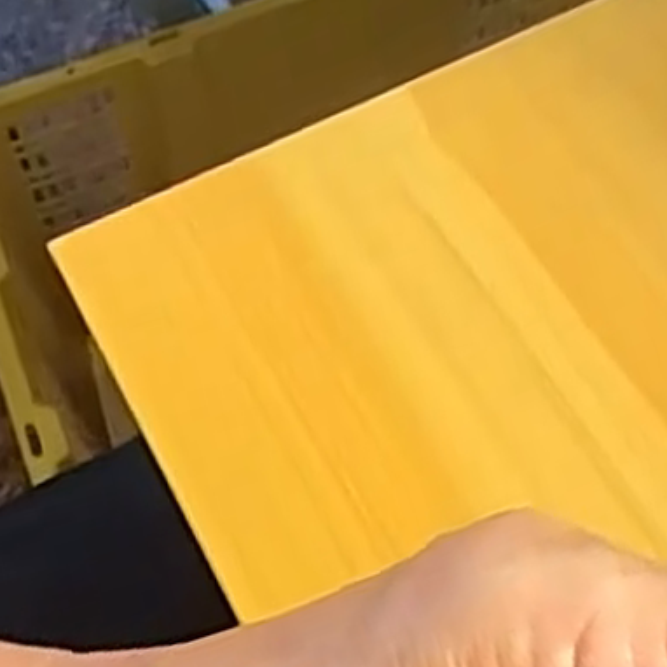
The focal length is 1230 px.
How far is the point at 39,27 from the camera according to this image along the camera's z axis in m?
1.11

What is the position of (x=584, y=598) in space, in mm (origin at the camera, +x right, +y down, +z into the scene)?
(34, 36, 165)

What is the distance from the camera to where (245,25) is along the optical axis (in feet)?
2.49

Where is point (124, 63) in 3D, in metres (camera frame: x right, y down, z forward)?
(-0.126, -0.162, 0.748)

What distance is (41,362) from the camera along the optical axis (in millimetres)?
682

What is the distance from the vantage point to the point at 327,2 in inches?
30.12

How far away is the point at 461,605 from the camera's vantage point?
0.17m

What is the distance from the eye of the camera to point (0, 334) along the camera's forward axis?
2.244 feet

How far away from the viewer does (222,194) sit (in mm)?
338

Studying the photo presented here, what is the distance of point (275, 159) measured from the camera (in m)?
0.34

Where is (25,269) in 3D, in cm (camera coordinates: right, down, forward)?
(-17.1, -3.5, 67.8)

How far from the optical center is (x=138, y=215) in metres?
0.34

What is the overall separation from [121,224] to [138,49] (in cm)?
44.1
